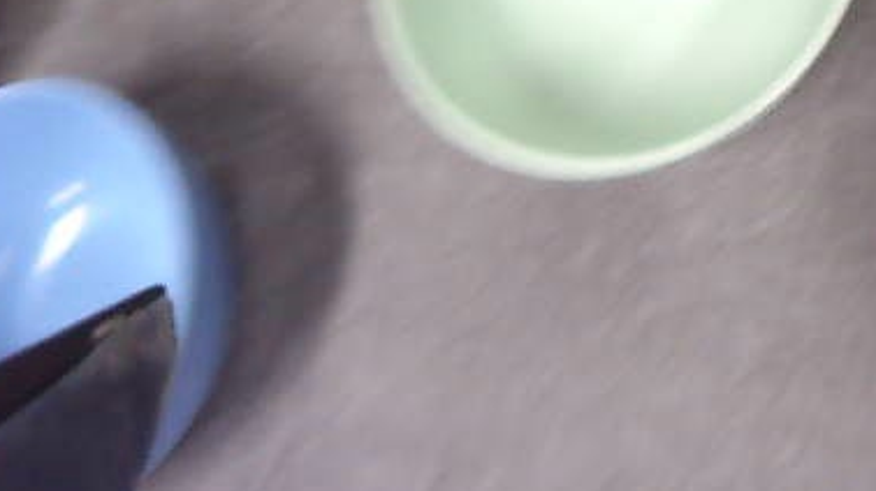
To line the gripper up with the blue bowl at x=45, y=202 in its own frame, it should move 0.17 m left and 0.09 m down.
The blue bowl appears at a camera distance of 0.37 m.
